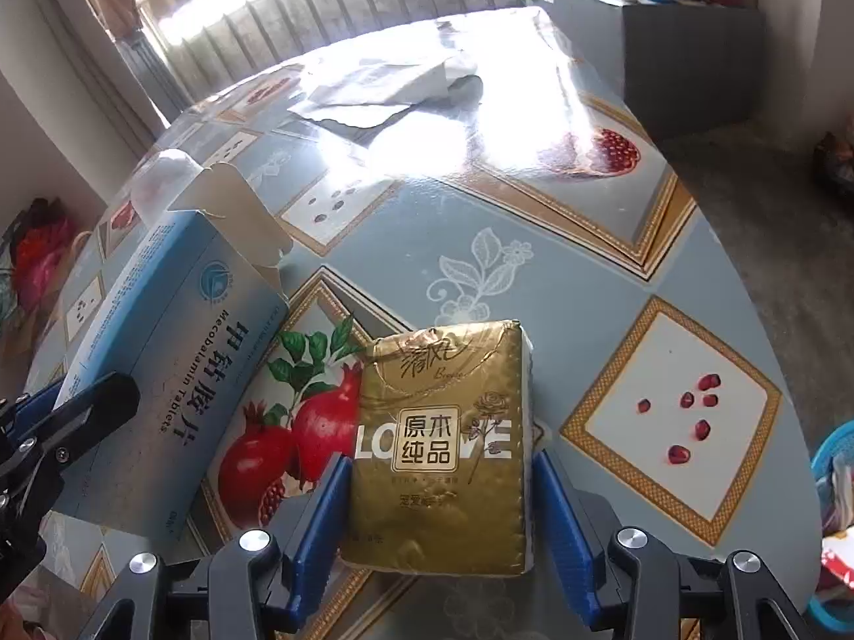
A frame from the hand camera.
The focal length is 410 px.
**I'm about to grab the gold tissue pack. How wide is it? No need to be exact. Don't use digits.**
five centimetres

